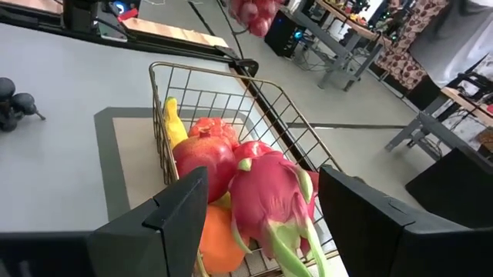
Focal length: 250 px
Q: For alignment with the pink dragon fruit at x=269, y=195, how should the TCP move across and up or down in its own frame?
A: Right: 1.1 cm; down: 7.3 cm.
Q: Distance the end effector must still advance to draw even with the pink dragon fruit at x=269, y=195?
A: 9.6 cm.
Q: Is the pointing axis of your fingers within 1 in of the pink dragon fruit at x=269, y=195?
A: Nope.
